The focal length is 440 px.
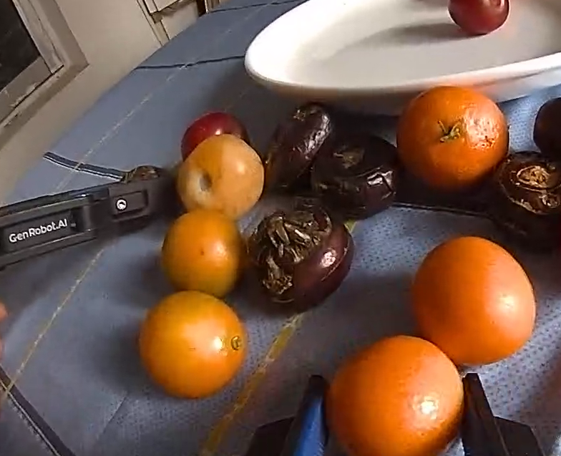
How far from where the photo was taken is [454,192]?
169 mm

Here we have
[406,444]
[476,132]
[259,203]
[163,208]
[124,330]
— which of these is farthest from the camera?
[163,208]

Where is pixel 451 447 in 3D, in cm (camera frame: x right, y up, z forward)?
(4.6, -6.1, 10.5)

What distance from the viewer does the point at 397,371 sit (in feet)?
0.328

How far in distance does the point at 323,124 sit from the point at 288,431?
14.6 centimetres

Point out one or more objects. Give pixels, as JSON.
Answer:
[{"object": "white oval plate", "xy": [365, 83]}]

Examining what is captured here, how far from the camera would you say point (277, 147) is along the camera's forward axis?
21.4cm

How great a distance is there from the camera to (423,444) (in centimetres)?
9.2

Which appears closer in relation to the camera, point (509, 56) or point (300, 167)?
point (300, 167)

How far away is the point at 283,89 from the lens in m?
0.231

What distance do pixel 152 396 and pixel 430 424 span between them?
118 mm

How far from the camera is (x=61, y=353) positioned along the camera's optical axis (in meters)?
0.214

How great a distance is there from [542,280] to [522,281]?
0.032 metres

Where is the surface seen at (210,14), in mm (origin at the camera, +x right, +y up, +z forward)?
(-127, 329, 629)

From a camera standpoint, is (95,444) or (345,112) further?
(345,112)

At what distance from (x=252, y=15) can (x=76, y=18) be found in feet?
3.224

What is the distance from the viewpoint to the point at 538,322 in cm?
12.1

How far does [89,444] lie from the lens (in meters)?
0.162
